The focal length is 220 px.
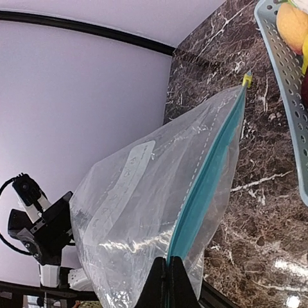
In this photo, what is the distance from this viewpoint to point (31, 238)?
283 millimetres

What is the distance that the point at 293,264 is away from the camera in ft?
0.754

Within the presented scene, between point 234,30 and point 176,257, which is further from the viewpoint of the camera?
point 234,30

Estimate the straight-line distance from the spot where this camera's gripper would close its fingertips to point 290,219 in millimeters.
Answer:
246

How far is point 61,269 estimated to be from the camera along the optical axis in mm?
600

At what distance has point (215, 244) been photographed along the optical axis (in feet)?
1.302

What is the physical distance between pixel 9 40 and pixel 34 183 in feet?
2.203

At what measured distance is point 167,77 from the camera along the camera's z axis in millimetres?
854

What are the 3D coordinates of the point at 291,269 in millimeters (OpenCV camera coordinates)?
(185, 158, 230)

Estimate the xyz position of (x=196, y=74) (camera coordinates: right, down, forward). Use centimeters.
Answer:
(11.9, -23.1, 59.7)

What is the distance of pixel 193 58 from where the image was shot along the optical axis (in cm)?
62.6

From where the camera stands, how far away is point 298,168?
0.581 feet

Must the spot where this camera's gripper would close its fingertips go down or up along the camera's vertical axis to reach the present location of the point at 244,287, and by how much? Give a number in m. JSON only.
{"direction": "down", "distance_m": 0.173}

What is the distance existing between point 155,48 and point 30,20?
1.744 ft

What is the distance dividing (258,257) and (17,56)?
931mm

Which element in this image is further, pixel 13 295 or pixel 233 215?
pixel 13 295

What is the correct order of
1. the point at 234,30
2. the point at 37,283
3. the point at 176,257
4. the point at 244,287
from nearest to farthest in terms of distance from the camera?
the point at 176,257 → the point at 244,287 → the point at 234,30 → the point at 37,283

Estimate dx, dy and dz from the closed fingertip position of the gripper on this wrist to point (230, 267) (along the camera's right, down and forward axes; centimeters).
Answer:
(13.0, 15.3, 25.1)

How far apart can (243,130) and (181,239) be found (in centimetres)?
33.0

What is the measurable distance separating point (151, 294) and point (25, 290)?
88.2cm

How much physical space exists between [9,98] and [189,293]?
2.711 ft

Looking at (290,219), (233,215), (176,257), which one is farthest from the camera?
(233,215)

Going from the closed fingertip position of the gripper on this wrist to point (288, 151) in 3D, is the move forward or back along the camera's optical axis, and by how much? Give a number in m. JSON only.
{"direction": "forward", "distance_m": 0.185}

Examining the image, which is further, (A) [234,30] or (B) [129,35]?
(B) [129,35]

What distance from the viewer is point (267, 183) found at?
307mm

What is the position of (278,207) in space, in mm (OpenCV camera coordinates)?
(181, 78, 278)

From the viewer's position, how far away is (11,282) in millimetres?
617
